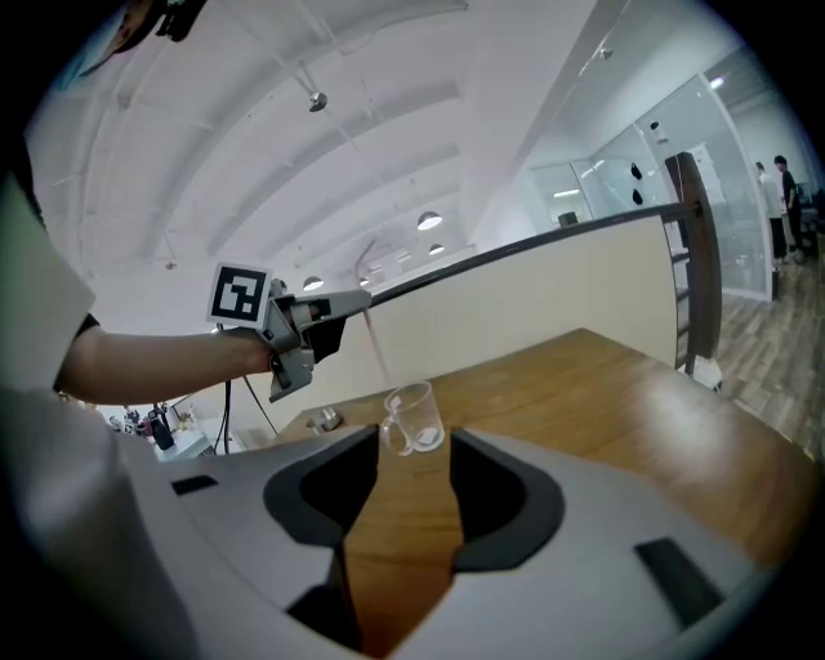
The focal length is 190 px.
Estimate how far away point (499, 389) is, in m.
0.378
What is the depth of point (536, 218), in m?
2.625
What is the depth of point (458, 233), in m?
5.147
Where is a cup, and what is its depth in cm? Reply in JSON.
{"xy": [414, 419], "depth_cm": 28.2}
